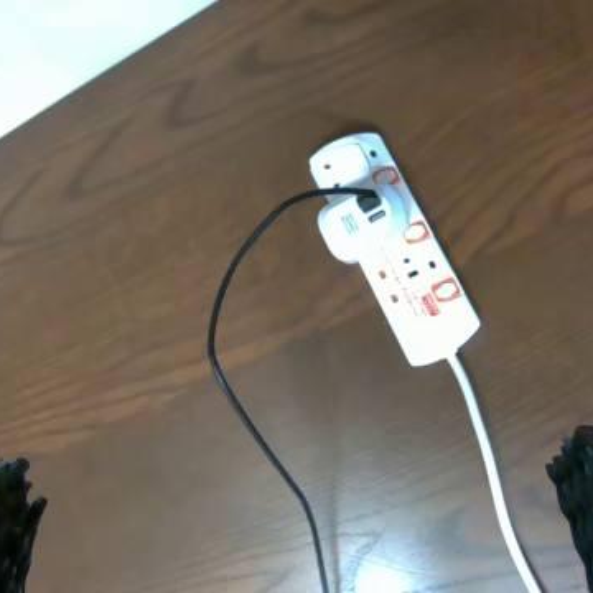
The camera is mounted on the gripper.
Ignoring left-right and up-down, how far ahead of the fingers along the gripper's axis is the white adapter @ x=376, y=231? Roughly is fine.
33 cm
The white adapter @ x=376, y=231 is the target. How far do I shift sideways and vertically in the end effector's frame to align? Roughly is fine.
right 8 cm, down 6 cm
